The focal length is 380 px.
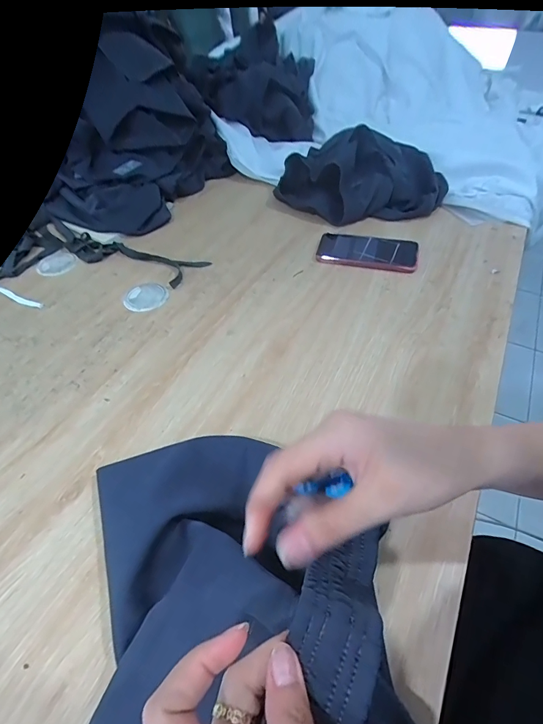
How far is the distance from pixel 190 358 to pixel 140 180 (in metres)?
0.43

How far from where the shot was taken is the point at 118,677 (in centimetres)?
24.9

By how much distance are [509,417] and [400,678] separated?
1.33 metres

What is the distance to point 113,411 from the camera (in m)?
0.44

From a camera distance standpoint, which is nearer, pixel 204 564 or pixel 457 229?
pixel 204 564

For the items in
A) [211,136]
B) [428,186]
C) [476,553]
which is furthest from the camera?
[211,136]

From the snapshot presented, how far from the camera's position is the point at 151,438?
41.1cm

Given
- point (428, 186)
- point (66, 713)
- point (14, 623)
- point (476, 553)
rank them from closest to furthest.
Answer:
point (66, 713)
point (14, 623)
point (476, 553)
point (428, 186)

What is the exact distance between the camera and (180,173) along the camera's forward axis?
0.77 m

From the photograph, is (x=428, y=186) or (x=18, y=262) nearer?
(x=18, y=262)

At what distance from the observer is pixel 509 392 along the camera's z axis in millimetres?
1434

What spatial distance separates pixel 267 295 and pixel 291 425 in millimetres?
231

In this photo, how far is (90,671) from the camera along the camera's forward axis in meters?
0.28

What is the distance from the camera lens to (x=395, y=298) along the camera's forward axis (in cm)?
55.5

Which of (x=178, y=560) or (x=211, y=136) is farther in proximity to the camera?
(x=211, y=136)

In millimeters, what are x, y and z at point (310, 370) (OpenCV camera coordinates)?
(49, 11, 470)

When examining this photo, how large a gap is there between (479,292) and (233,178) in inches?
22.53

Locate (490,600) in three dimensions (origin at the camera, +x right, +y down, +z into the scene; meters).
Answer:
(0.198, 0.217, 0.341)

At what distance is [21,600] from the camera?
1.041 ft

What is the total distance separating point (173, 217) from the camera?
737mm

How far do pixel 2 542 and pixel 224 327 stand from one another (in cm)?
33.6

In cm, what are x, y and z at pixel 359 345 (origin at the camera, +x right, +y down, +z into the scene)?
(11.6, -2.2, 49.6)

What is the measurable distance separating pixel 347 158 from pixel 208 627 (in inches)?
28.24
